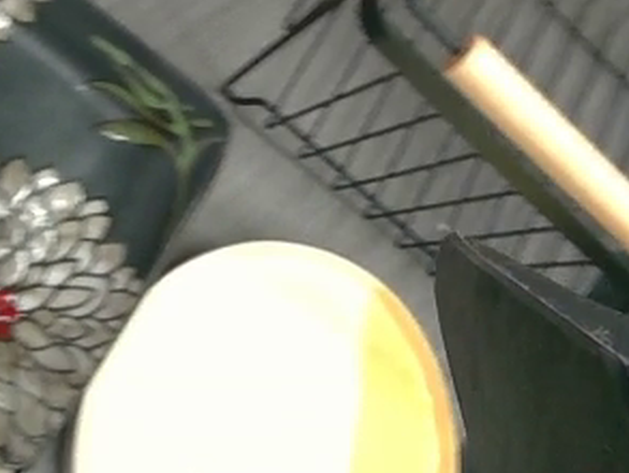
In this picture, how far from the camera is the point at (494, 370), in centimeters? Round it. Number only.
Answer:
13
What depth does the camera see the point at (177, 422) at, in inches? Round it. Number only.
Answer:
16
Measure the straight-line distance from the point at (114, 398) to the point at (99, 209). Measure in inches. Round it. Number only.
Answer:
3
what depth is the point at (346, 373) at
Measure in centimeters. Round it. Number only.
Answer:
46
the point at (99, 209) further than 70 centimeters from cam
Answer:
No
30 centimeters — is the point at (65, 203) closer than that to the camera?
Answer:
No
